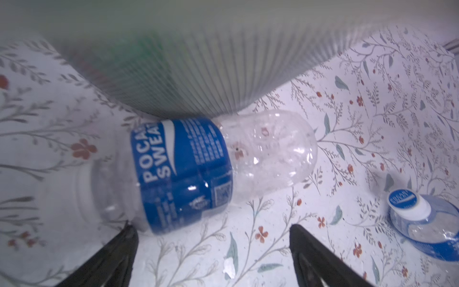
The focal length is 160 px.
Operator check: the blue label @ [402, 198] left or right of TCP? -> Right
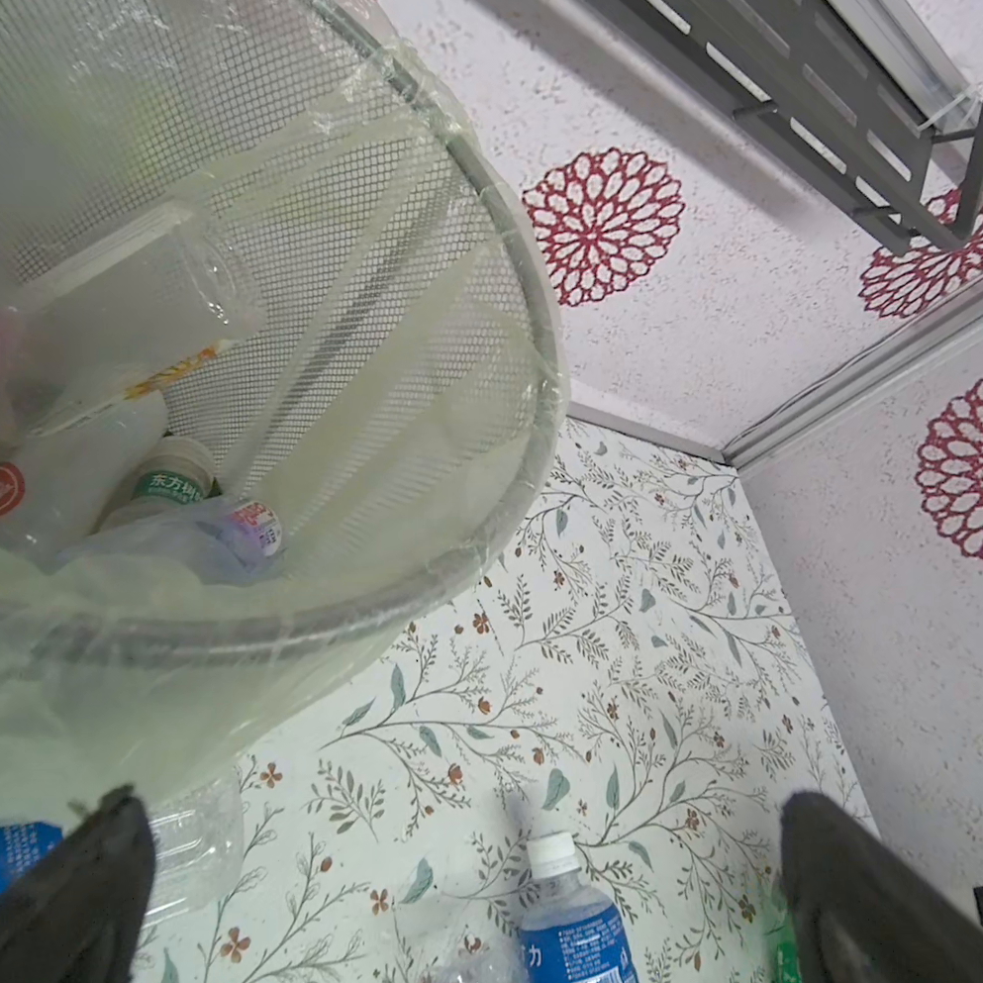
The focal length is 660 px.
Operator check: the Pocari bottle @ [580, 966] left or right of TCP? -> Right
